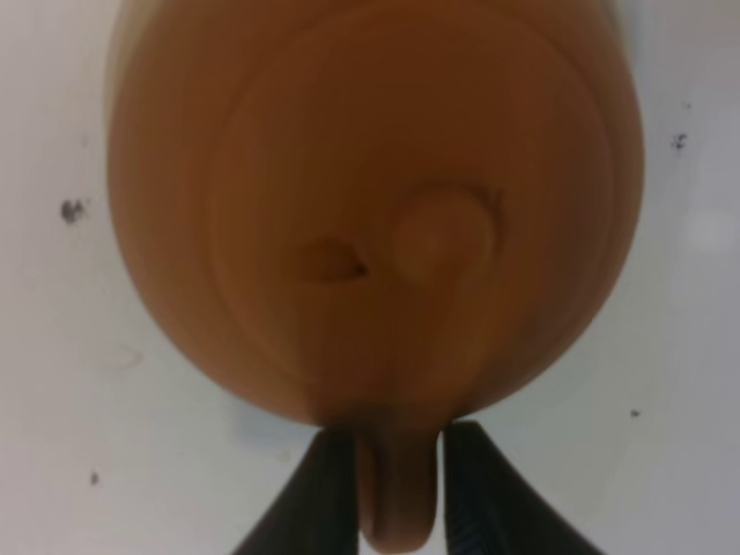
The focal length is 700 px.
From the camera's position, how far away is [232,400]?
0.179m

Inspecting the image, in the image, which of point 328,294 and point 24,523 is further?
point 24,523

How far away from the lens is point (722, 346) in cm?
19.1

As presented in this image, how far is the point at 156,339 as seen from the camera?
6.72 inches

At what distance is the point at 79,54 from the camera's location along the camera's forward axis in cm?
14.6

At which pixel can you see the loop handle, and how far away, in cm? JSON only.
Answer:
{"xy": [398, 509], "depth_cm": 11.5}

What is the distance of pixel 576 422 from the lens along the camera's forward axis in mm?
195

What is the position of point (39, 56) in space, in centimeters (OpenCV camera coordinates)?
(-6.8, -4.6, 14.6)

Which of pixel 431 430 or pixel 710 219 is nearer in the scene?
pixel 431 430

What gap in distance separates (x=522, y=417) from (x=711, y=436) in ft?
0.186

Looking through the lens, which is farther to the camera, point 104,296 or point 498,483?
point 104,296

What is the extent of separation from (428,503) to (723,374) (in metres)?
0.117

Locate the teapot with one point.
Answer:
(370, 209)

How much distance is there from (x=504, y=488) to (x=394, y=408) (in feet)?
0.080

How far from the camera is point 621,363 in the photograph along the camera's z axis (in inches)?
7.47

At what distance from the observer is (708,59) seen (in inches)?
6.39

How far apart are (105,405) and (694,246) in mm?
152

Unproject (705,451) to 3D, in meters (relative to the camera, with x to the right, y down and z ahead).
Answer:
(0.095, 0.049, 0.204)

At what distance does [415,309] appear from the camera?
10.7 cm
